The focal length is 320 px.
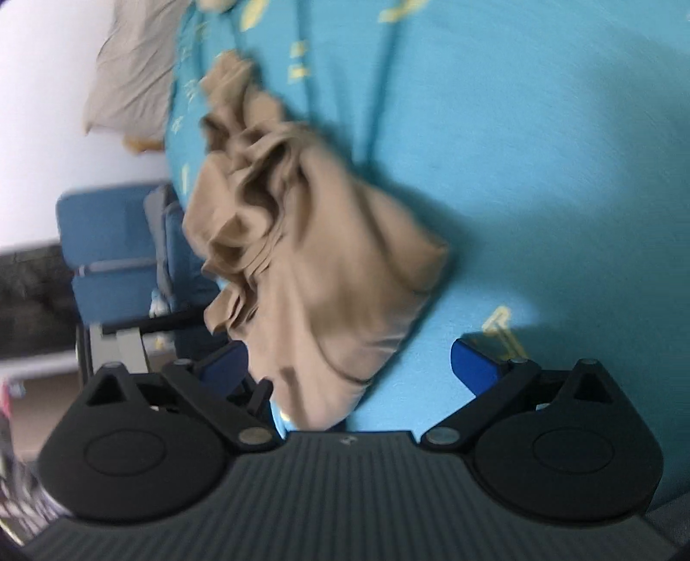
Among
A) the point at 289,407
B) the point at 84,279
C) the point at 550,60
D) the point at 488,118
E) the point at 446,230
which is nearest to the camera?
the point at 550,60

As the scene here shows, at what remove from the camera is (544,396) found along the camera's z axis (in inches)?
3.06

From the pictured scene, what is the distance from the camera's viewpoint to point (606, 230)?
3.51 inches

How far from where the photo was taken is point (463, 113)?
0.128 metres

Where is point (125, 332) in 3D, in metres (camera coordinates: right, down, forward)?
(-0.631, 0.180, 0.723)

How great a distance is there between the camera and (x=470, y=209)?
0.444ft

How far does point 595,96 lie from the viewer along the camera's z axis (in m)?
0.081

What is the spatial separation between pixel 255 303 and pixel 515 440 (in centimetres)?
25.7

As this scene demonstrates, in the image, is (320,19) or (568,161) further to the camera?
(320,19)

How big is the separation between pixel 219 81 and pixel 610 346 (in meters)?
0.409

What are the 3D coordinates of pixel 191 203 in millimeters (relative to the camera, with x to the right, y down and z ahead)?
(-199, -80, 361)

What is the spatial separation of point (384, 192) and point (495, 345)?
3.91 inches

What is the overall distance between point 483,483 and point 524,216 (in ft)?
0.343

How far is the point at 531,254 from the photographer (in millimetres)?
116

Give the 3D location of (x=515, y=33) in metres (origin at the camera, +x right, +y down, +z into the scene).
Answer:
(0.072, -0.102, 0.098)

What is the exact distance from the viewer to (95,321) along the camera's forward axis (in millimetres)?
1263

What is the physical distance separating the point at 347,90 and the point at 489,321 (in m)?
0.161

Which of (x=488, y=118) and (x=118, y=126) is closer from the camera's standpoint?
(x=488, y=118)

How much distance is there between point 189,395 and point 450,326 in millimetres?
124

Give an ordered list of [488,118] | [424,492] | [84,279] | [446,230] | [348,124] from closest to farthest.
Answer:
[424,492] → [488,118] → [446,230] → [348,124] → [84,279]

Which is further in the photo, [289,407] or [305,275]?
[289,407]

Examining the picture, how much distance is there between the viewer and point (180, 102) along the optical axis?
0.650 meters

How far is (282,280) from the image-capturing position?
0.717 ft
